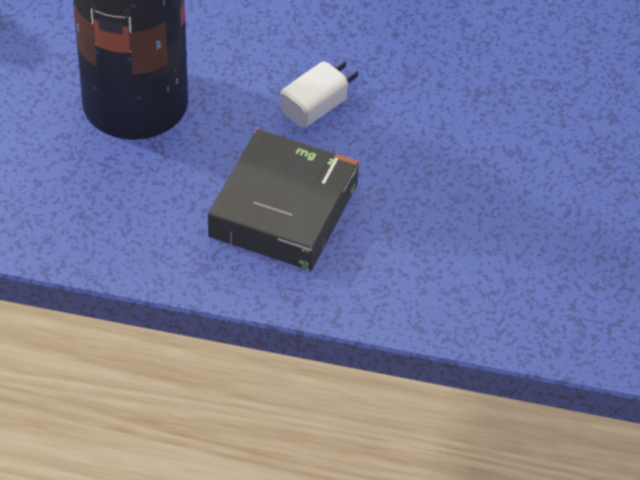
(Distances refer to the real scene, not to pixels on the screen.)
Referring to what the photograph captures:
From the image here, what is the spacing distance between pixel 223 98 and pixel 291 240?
0.162m

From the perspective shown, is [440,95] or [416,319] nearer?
[416,319]

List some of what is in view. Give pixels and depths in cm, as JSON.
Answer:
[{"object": "charger", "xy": [315, 93], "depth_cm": 165.6}]

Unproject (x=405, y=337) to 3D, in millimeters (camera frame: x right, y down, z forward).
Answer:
(56, 64, 1552)

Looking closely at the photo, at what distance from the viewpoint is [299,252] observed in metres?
1.575

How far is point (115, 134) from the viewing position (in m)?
1.657

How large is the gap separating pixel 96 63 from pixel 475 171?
274 mm

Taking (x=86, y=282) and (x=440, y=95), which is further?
(x=440, y=95)

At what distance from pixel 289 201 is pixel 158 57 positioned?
5.25 inches

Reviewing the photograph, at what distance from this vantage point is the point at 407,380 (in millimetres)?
2462

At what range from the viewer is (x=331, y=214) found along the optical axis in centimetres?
158.8

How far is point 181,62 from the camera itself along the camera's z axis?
1.631 metres

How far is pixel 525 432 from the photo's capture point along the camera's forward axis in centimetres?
242.3

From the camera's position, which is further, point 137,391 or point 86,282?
point 137,391

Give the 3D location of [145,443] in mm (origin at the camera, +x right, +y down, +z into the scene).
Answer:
(-178, 208, 2406)

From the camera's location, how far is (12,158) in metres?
1.645

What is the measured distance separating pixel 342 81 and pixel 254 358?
849 mm

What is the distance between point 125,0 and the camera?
155.1 cm
